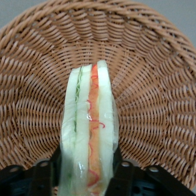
Along the camera's viewing axis, the basket at (x=165, y=93) is 0.217m out.
The sandwich at (x=89, y=134) lies at roughly 0.137m from the camera.
The camera is separated from the surface at (x=130, y=56) by 0.212m.
Between the surface at (x=99, y=133) and the surface at (x=123, y=104), the one that comes first in depth is the surface at (x=99, y=133).
Seen from the camera, the surface at (x=181, y=16) lies at a depth of 0.215m.
Taking depth into account, the sandwich at (x=89, y=134) and the surface at (x=99, y=133) are 0.009m apart.
The z-distance from the camera to the surface at (x=144, y=38) is 0.183m.
Of the two, the surface at (x=57, y=90) and the surface at (x=96, y=182), the one nearest the camera is the surface at (x=96, y=182).
